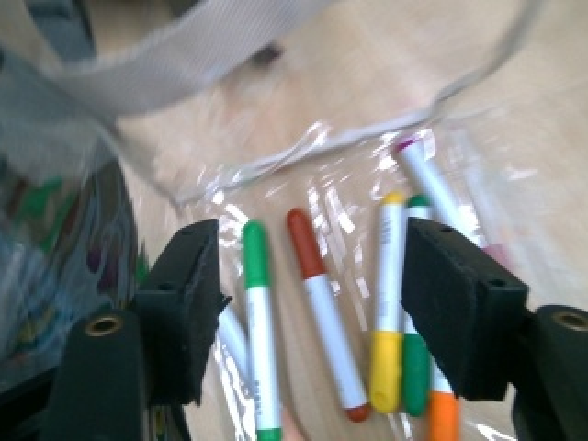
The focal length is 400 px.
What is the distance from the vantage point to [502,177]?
27.9cm

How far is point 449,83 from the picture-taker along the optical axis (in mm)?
298

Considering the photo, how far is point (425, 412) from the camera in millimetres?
240

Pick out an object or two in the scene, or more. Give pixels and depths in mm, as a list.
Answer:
- red marker (327, 322): 245 mm
- green marker (258, 304): 250 mm
- yellow marker (386, 296): 249 mm

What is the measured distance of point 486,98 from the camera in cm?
29.4

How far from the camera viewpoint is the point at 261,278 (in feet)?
0.83

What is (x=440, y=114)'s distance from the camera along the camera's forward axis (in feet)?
0.96

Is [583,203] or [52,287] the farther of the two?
[52,287]

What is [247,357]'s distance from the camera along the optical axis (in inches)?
9.64

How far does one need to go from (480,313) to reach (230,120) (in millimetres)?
256

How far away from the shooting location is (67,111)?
126 mm

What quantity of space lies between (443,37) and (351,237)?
17.3cm

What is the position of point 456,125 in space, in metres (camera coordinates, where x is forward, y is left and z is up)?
(0.290, -0.116, 0.068)

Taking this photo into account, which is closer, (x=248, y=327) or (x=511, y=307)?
(x=511, y=307)

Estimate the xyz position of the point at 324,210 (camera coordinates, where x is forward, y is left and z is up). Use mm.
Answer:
(277, -21, 7)

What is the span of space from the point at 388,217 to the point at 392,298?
52 millimetres

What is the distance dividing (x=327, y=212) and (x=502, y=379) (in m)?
0.20

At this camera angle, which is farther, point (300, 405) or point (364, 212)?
point (364, 212)
